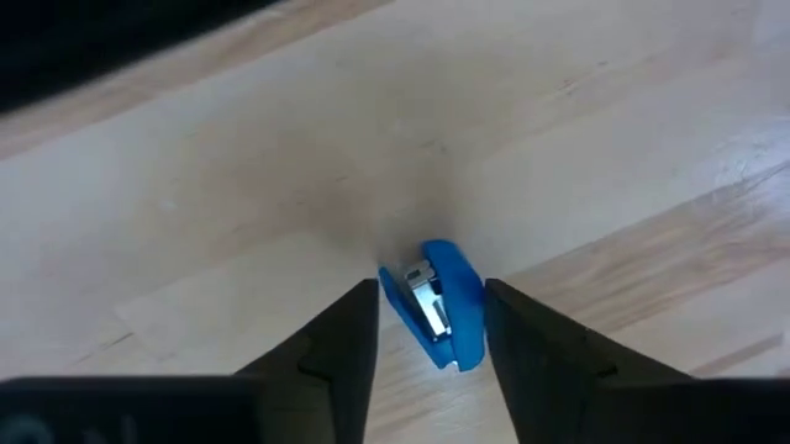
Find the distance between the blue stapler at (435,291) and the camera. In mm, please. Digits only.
112
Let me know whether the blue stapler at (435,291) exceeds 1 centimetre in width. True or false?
True.
